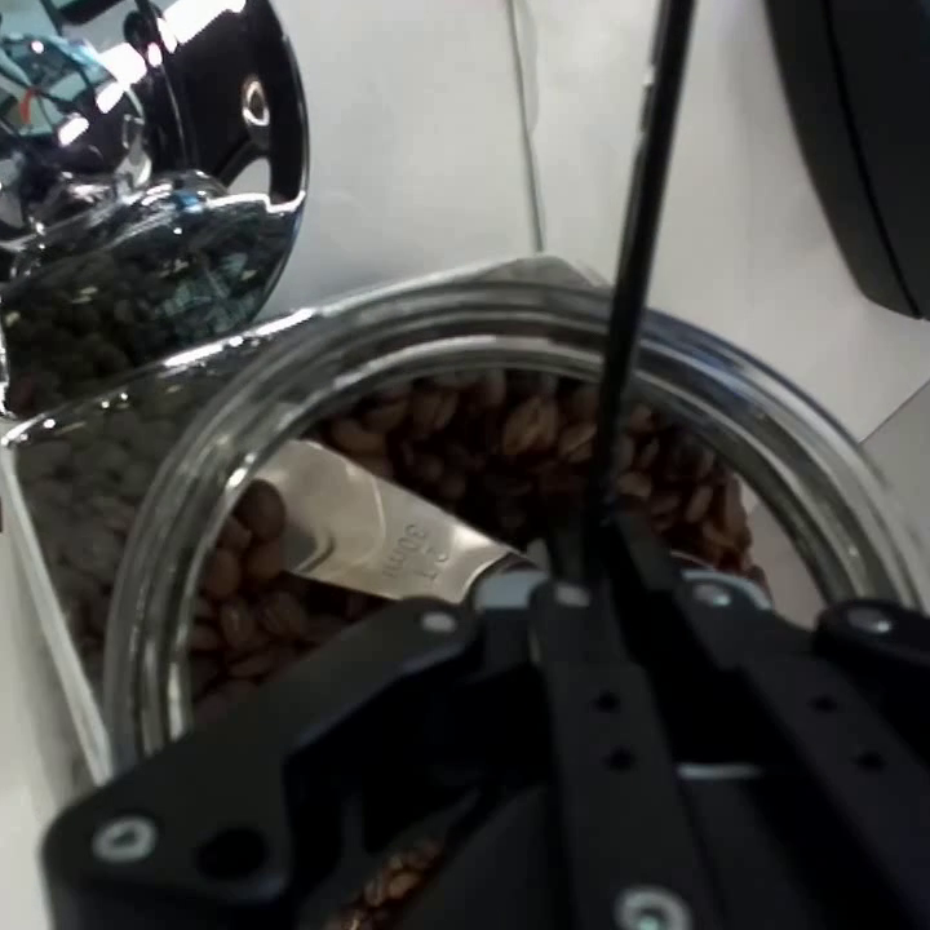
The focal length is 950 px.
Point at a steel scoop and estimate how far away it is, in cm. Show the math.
Location: (403, 530)
Opposite edges: (343, 587), (397, 487)
Apparent span = sqrt((397 - 343)**2 + (587 - 487)**2) = 114 px
Actual span ~ 2.0 cm
Distance = focal length * actual span / apparent span = 950 * 2.0 / 114 = 16.7 cm
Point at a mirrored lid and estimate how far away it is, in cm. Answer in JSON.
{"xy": [29, 144], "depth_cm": 20.5}
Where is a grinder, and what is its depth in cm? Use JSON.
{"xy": [920, 155], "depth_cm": 27.4}
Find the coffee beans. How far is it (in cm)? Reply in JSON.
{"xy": [526, 426], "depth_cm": 18.0}
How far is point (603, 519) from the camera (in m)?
0.16
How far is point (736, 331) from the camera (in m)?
0.33
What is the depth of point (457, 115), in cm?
26.1
